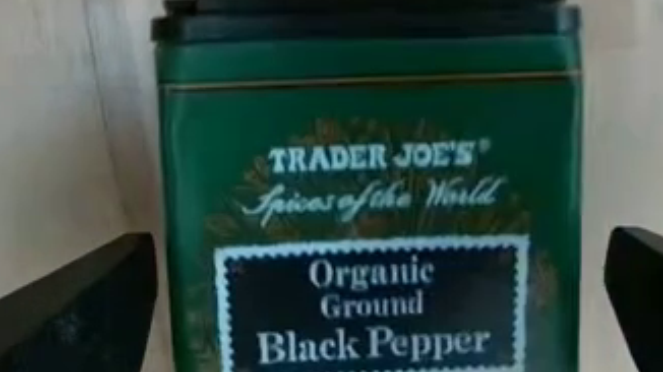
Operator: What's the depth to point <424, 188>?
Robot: 3.5 inches
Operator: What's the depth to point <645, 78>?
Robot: 4.6 inches
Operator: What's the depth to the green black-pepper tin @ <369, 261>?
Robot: 3.6 inches
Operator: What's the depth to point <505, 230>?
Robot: 3.6 inches
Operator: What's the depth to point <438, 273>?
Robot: 3.6 inches
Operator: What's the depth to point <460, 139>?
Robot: 3.5 inches
